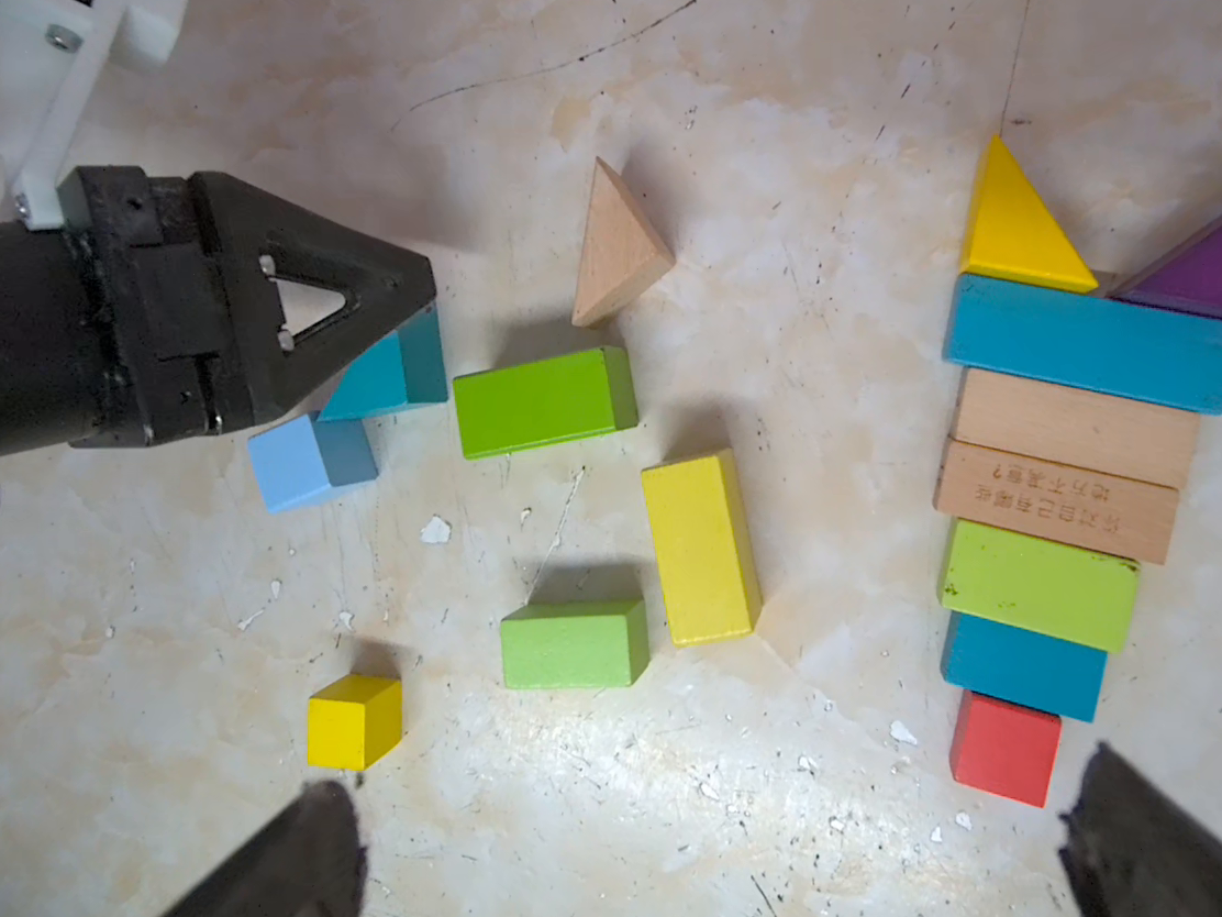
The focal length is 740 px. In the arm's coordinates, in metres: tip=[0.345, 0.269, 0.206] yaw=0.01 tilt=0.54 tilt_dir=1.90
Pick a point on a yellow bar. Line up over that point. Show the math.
Yellow bar: at (701, 548)
Going straight down, the gripper lands at: (815, 566)
Gap right in the image ~ -0.038 m
Gap up in the image ~ 0.009 m
Image right, in the arm's axes = (cos(yaw), sin(yaw)) = (cos(0.01), sin(0.01)) = (1.000, 0.010)
Image up, in the arm's axes = (-sin(yaw), cos(yaw)) = (-0.010, 1.000)
Move = gap right * image right + gap up * image up = -0.038 * (1.000, 0.010) + 0.009 * (-0.010, 1.000) = (-0.038, 0.009) m
Target = tip + move = (0.345, 0.269) + (-0.038, 0.009) = (0.307, 0.278) m
Length of the move = sqrt((-0.038)**2 + 0.009**2) = 0.039 m
Lined up already (within 0.02 m)? 0.039 >= 0.02, so no
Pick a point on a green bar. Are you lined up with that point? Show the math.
Green bar: at (1036, 581)
Going straight down, the gripper lands at: (815, 566)
Gap right in the image ~ 0.077 m
Gap up in the image ~ 0.000 m
Image right, in the arm's axes = (cos(yaw), sin(yaw)) = (cos(0.01), sin(0.01)) = (1.000, 0.010)
Image up, in the arm's axes = (-sin(yaw), cos(yaw)) = (-0.010, 1.000)
Move = gap right * image right + gap up * image up = 0.077 * (1.000, 0.010) + 0.000 * (-0.010, 1.000) = (0.077, 0.001) m
Target = tip + move = (0.345, 0.269) + (0.077, 0.001) = (0.422, 0.270) m
Length of the move = sqrt(0.077**2 + 0.001**2) = 0.077 m
Lined up (within 0.02 m)? 0.077 >= 0.02, so no
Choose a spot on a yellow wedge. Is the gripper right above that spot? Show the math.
Yellow wedge: at (1020, 229)
Going straight down, the gripper lands at: (815, 566)
Gap right in the image ~ 0.068 m
Gap up in the image ~ 0.109 m
Image right, in the arm's axes = (cos(yaw), sin(yaw)) = (cos(0.01), sin(0.01)) = (1.000, 0.010)
Image up, in the arm's axes = (-sin(yaw), cos(yaw)) = (-0.010, 1.000)
Move = gap right * image right + gap up * image up = 0.068 * (1.000, 0.010) + 0.109 * (-0.010, 1.000) = (0.067, 0.110) m
Target = tip + move = (0.345, 0.269) + (0.067, 0.110) = (0.412, 0.379) m
Length of the move = sqrt(0.067**2 + 0.110**2) = 0.129 m
Lined up (within 0.02 m)? 0.129 >= 0.02, so no
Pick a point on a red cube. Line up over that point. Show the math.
Red cube: at (1009, 746)
Going straight down, the gripper lands at: (815, 566)
Gap right in the image ~ 0.067 m
Gap up in the image ~ -0.053 m
Image right, in the arm's axes = (cos(yaw), sin(yaw)) = (cos(0.01), sin(0.01)) = (1.000, 0.010)
Image up, in the arm's axes = (-sin(yaw), cos(yaw)) = (-0.010, 1.000)
Move = gap right * image right + gap up * image up = 0.067 * (1.000, 0.010) + (-0.053) * (-0.010, 1.000) = (0.068, -0.052) m
Target = tip + move = (0.345, 0.269) + (0.068, -0.052) = (0.413, 0.217) m
Length of the move = sqrt(0.068**2 + (-0.052)**2) = 0.086 m
Lined up already (within 0.02 m)? 0.086 >= 0.02, so no
